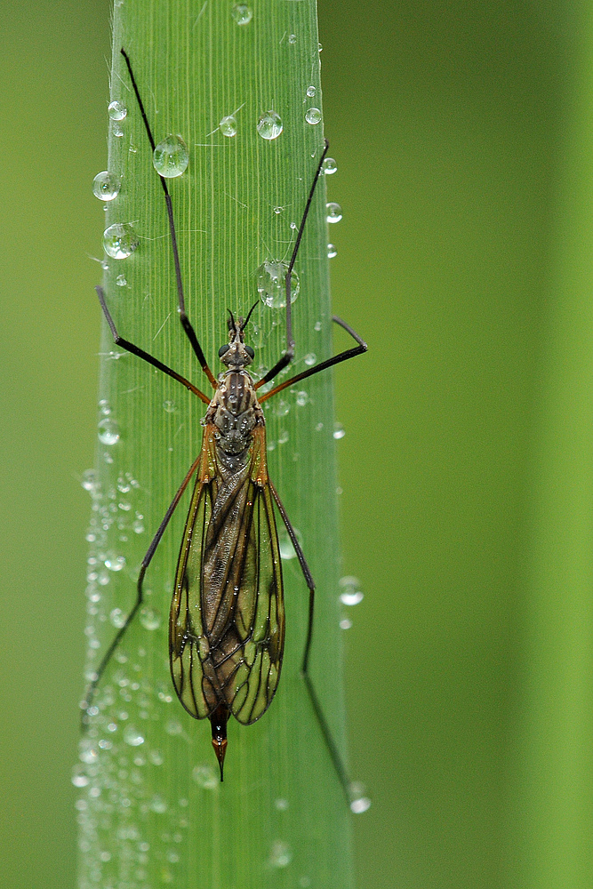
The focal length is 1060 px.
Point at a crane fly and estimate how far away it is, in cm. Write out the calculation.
Location: (228, 529)
Edge pixels: (126, 54), (222, 774)
Size in the image = sqrt((222 - 126)^2 + (774 - 54)^2) = 726 px
True size: about 2.6 cm
Distance = focal length * true size / size in the image = 1060 * 2.6 / 726 = 3.8 cm
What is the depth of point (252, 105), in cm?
3.5
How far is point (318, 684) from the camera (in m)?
0.04
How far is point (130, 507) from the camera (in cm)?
3.7
